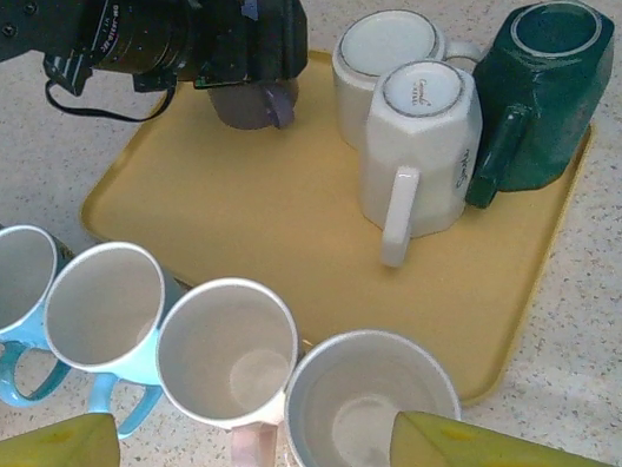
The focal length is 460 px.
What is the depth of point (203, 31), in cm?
31.2
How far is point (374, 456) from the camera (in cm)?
30.1
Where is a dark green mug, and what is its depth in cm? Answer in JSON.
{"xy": [546, 83], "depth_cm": 27.1}
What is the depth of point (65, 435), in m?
0.079
